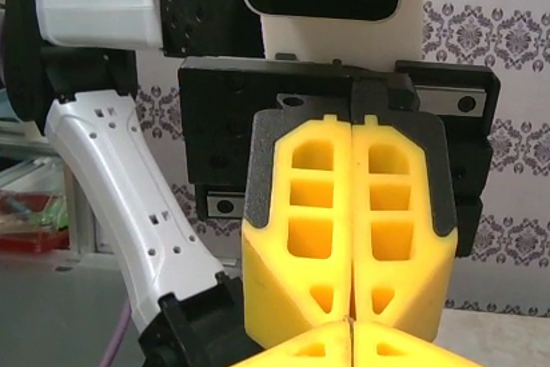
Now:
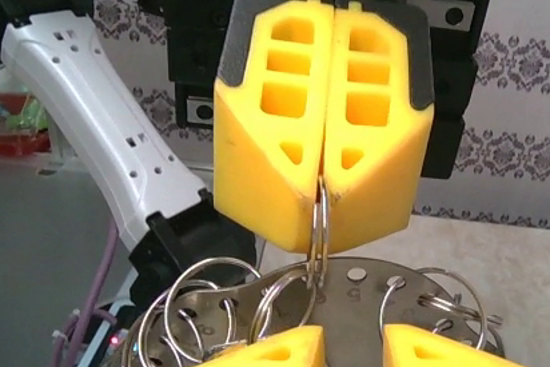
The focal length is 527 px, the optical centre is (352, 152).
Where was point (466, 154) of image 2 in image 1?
[487, 242]
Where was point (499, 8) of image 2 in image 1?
[510, 95]
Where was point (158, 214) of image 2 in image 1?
[171, 295]
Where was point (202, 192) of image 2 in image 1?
[219, 276]
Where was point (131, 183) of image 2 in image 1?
[148, 261]
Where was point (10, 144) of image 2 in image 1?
[30, 241]
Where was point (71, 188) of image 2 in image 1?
[86, 284]
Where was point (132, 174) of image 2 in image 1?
[151, 252]
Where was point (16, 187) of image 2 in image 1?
[32, 283]
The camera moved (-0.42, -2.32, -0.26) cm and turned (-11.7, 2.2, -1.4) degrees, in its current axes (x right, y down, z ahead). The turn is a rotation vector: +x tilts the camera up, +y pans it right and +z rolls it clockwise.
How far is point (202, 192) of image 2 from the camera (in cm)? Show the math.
In image 1: (219, 276)
Lens distortion: small
Corrected for the turn = (219, 276) rotated by (11.7, -2.2, 1.4) degrees = (199, 163)
Parallax in y = 163 − 192 = -29 px
Pixels from centre = 163 − 152 = 11 px
Depth = (focal length × move down − pixels from centre × move ahead) / parallax = (527 × (-2.32) − 11 × (-0.26)) / (-29) = (-1222.64 − (-2.86)) / (-29) = -1219.78 / (-29) = 42.1 cm
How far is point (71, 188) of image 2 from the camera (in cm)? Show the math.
In image 1: (86, 284)
Lens distortion: small
Corrected for the turn = (86, 284) rotated by (11.7, -2.2, 1.4) degrees = (66, 169)
Parallax in y = 169 − 188 = -19 px
Pixels from centre = 169 − 152 = 17 px
Depth = (focal length × move down − pixels from centre × move ahead) / parallax = (527 × (-2.32) − 17 × (-0.26)) / (-19) = (-1222.64 − (-4.42)) / (-19) = -1218.22 / (-19) = 64.1 cm
